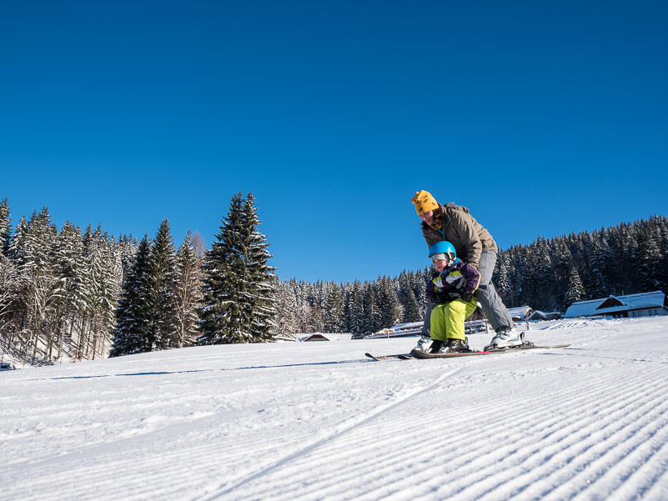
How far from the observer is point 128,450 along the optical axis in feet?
3.16

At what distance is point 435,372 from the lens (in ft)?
7.86

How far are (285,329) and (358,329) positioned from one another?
18.1 metres

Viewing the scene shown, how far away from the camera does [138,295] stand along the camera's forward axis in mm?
28524

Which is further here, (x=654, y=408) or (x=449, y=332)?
(x=449, y=332)

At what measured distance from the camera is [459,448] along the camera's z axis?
869 millimetres

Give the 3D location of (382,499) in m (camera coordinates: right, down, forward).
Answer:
(0.08, 0.41, 0.63)

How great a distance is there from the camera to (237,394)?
187 centimetres

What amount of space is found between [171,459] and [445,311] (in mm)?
3167

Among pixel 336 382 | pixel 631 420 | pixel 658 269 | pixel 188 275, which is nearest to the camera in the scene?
pixel 631 420

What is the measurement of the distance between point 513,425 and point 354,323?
70315 mm

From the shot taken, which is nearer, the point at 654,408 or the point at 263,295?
the point at 654,408

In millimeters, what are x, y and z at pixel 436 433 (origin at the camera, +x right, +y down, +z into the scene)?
(268, 481, 994)

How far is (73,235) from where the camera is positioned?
1662 inches

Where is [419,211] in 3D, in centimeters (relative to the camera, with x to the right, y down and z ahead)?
(96, -44, 429)

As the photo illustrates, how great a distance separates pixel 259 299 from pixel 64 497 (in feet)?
71.8

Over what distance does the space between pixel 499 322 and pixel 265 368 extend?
97.4 inches

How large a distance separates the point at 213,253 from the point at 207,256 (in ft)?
2.26

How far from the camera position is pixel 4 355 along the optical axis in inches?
1380

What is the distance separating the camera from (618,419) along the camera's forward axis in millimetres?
1045

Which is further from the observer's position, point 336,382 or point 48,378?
point 48,378

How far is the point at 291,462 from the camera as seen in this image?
82cm

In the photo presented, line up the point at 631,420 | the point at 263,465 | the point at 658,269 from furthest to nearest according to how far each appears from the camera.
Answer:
the point at 658,269
the point at 631,420
the point at 263,465
